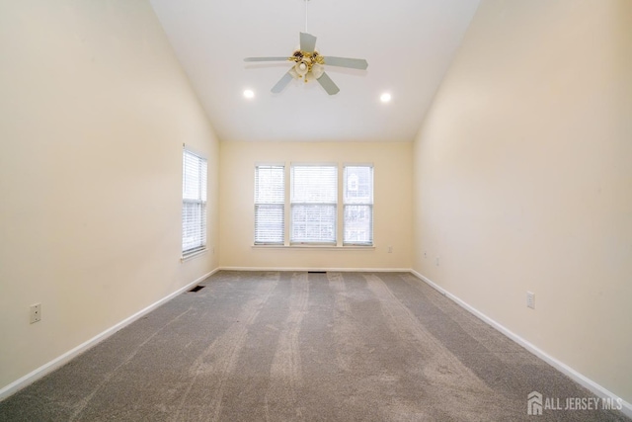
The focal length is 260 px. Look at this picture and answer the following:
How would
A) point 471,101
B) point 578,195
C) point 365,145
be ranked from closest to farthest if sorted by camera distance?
1. point 578,195
2. point 471,101
3. point 365,145

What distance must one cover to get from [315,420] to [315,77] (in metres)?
2.69

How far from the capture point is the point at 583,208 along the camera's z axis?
1690 mm

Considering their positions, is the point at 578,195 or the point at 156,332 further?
the point at 156,332

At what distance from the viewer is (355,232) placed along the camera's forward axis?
502 centimetres

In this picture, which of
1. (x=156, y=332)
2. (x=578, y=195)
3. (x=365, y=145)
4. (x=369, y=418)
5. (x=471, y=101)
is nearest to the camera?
(x=369, y=418)

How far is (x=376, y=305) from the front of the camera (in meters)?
3.13

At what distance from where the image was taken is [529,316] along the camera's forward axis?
211cm

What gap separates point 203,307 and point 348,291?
6.16 feet

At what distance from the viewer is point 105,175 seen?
226 centimetres

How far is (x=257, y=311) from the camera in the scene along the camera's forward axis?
293 cm

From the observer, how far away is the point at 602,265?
1.57m

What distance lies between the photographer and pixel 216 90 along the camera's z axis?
153 inches

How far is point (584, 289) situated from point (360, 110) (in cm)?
347

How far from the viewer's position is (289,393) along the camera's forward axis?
1578 millimetres

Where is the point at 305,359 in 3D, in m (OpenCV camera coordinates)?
(-0.08, 1.10, 1.96)

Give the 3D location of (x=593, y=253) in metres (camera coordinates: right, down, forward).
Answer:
(1.71, 0.26, 1.62)

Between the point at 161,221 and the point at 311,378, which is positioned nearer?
the point at 311,378

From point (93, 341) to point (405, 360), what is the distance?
248 centimetres

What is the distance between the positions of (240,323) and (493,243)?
8.53 ft

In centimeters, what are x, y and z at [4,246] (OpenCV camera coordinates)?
(-182, 21, 154)

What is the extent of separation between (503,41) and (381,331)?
293 cm

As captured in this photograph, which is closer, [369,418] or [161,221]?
[369,418]
